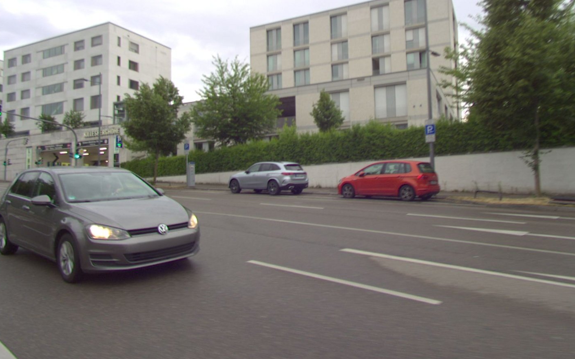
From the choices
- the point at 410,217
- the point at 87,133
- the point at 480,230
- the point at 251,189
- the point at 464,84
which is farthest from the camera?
the point at 87,133

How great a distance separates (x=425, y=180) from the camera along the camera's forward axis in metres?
14.9

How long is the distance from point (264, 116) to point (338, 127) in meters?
8.75

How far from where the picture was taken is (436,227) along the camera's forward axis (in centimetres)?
902

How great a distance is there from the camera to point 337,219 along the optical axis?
10.7m

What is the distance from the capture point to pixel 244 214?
40.5 ft

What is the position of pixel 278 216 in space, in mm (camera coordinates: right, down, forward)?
(-233, 1016, 11558)

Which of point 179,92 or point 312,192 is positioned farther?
point 179,92

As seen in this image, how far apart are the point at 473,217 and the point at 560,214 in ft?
8.63

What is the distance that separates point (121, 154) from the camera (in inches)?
1993

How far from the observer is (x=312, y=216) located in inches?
458

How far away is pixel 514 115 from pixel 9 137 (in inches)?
2791

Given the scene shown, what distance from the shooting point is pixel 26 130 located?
6781 cm

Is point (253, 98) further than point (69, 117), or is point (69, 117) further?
point (69, 117)

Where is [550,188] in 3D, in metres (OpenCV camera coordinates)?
(11.70, 0.41, 17.72)

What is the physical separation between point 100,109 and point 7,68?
2520 centimetres

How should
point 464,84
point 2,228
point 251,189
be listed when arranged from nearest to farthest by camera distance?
1. point 2,228
2. point 251,189
3. point 464,84

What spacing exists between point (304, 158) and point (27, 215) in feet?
71.9

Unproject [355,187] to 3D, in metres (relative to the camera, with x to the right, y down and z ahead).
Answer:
(2.82, 0.32, 16.66)

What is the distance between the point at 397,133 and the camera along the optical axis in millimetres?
22813

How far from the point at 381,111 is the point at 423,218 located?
26876 mm

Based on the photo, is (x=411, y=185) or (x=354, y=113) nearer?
(x=411, y=185)

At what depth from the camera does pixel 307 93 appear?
39.2 metres
